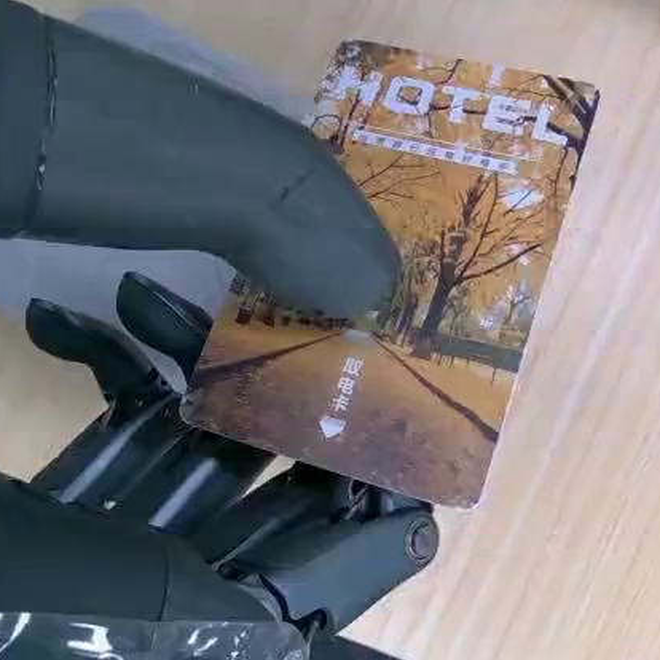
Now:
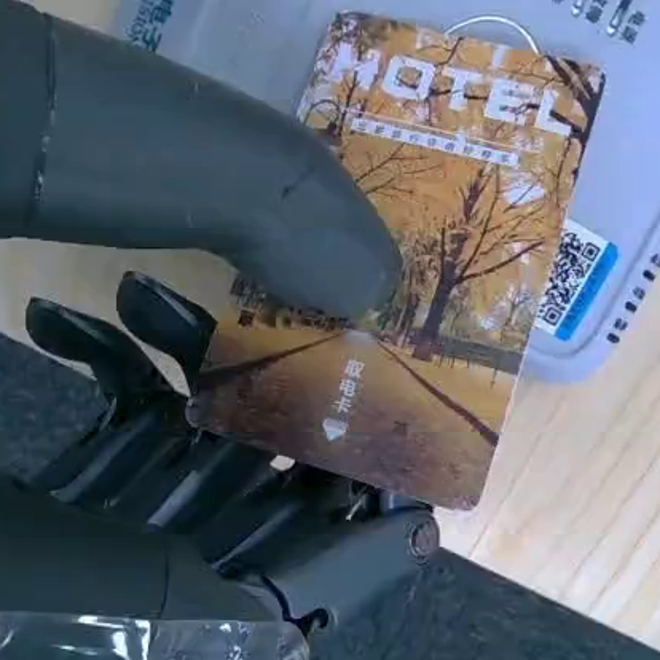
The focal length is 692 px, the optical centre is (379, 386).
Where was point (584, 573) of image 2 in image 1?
[397, 605]
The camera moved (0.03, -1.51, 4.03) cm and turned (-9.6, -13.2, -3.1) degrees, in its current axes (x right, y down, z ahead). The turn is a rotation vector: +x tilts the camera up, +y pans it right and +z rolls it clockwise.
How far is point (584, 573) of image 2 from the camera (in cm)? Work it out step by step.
In image 1: (397, 605)
Lens distortion: small
With the camera's turn undone = (397, 605) rotated by (9.6, 13.2, 3.1) degrees = (548, 492)
Parallax in y = 492 − 573 = -81 px
Pixels from centre = 492 − 386 = 106 px
Depth = (focal length × move down − pixels from centre × move ahead) / parallax = (692 × (-1.51) − 106 × 4.03) / (-81) = (-1044.92 − 427.18) / (-81) = -1472.1 / (-81) = 18.2 cm
